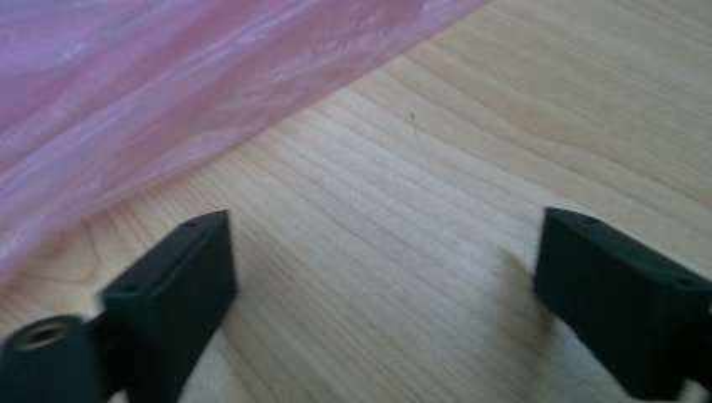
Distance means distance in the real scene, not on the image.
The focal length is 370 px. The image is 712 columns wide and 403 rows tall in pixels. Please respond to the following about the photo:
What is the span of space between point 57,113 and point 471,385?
162mm

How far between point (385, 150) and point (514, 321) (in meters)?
0.065

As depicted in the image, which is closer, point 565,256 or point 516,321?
point 565,256

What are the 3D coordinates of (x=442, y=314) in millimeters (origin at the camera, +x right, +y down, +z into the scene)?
(24, 31, 99)

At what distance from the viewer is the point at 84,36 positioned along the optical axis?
145mm

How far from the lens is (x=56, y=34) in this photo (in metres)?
0.145

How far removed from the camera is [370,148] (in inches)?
4.89

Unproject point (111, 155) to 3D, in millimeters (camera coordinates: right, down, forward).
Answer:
(-82, -16, 123)

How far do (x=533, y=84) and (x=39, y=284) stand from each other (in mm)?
175

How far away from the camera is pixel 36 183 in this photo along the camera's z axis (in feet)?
0.385

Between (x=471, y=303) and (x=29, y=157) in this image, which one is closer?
(x=471, y=303)

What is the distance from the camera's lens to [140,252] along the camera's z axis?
4.20 inches

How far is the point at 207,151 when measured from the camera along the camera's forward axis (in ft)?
0.405

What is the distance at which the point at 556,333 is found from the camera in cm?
9.7

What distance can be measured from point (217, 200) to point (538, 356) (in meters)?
0.102

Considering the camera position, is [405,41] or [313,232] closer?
[313,232]

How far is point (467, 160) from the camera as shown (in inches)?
4.81

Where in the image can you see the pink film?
[168,101]
